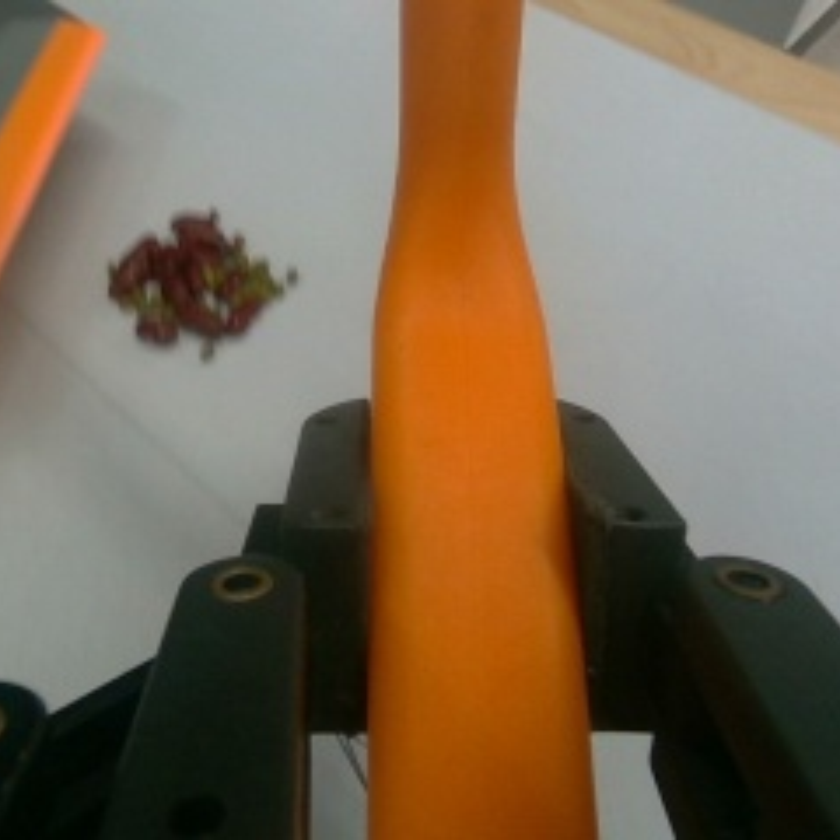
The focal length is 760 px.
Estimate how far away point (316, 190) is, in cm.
28.9
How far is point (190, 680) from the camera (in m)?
0.059
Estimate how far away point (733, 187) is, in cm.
30.2
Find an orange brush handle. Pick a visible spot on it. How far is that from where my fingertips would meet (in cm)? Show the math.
Where the fingertips would meet: at (439, 478), depth ≈ 11.2 cm
Orange brush handle: at (481, 757), depth ≈ 7.1 cm
Ahead = object depth - fingertip depth = 7.1 - 11.2 = -4.1 cm
Right of the fingertips ≈ 0.1 cm
Down from the fingertips ≈ 2.3 cm
Total distance = √(ahead² + right² + down²) = √((-4.1)² + 0.1² + 2.3²) = 4.7 cm
